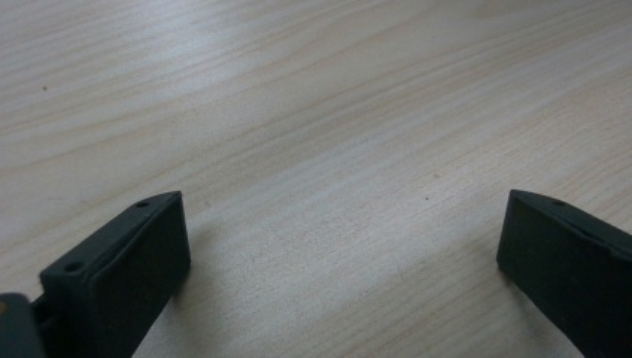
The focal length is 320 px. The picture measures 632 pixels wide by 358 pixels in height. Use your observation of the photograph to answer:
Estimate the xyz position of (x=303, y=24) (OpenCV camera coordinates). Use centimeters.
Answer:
(-0.7, -8.4, 17.5)

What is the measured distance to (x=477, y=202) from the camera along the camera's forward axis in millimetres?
128

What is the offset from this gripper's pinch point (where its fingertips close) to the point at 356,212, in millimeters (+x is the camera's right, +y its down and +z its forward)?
(6, 5, 12)

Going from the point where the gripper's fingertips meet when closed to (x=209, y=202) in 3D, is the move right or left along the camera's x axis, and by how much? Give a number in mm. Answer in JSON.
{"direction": "left", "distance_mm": 51}

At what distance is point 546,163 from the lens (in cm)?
13.7

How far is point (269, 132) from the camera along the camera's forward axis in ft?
0.47

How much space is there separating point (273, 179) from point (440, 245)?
0.07 m

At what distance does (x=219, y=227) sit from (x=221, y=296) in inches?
0.99

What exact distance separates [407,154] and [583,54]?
0.384 feet

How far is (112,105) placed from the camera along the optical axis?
147 mm

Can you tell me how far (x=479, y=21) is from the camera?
17.9cm

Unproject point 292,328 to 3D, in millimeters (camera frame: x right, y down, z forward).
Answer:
(-8, 49, 106)

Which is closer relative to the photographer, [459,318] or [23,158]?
[459,318]

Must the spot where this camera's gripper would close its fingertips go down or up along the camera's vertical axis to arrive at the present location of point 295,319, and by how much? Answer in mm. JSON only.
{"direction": "down", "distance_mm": 39}

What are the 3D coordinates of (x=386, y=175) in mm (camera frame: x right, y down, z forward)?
(29, -2, 134)

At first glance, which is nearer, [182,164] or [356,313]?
[356,313]

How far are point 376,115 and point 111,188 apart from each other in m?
0.12

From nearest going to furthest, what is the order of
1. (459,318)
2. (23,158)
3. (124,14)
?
(459,318)
(23,158)
(124,14)

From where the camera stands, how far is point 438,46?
16.9cm

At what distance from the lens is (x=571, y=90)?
0.15 meters

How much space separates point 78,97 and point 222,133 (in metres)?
0.07

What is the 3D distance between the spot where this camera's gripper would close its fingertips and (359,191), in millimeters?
18

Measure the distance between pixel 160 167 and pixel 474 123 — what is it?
138 millimetres

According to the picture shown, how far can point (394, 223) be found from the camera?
12.4 cm

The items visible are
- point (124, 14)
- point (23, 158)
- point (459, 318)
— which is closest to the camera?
point (459, 318)

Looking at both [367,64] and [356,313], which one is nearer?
[356,313]

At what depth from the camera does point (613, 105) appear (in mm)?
151
